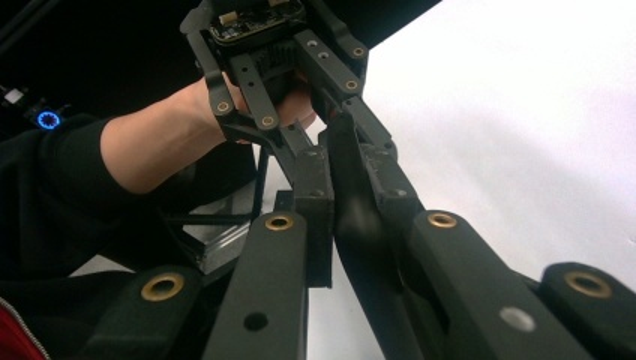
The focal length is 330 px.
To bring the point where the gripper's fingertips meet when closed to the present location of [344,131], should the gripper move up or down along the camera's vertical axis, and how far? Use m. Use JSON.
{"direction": "up", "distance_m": 0.024}

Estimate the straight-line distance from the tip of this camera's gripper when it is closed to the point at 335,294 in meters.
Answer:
0.180

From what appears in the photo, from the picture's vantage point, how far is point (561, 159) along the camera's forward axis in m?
0.238

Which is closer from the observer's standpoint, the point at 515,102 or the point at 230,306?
the point at 230,306

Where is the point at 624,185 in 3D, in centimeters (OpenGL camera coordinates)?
(19.6, -0.4, -20.7)

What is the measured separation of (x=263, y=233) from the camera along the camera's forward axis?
7.2 centimetres

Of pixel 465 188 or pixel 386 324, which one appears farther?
pixel 465 188

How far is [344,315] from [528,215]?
0.153 meters

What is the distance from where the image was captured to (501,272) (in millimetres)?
58

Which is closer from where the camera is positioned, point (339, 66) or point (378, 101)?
point (339, 66)

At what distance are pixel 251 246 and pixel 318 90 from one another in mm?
122

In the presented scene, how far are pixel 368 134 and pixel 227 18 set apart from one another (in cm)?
9.3

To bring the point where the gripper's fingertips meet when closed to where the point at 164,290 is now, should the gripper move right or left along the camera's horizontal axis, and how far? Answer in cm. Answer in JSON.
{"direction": "left", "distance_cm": 3.7}

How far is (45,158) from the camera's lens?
326 mm

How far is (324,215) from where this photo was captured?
83 millimetres

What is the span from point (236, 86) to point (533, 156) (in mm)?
227

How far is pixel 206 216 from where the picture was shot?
4.554 feet

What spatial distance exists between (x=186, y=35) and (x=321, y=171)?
0.404 ft

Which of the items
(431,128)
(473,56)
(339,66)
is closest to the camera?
(339,66)

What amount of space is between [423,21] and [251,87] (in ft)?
1.321

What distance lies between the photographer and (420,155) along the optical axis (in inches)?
12.33

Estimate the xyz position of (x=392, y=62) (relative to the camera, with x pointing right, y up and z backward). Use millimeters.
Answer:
(102, 160, -443)

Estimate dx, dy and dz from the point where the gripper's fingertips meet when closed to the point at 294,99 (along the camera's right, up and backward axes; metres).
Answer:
(-0.023, 0.056, -0.088)

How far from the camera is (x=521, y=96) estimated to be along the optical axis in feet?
0.962

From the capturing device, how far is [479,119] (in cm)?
30.3

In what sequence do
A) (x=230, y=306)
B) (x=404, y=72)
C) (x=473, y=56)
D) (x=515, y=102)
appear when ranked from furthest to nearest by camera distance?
(x=404, y=72), (x=473, y=56), (x=515, y=102), (x=230, y=306)

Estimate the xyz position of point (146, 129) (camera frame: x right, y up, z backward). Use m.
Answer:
(-0.159, 0.047, -0.302)
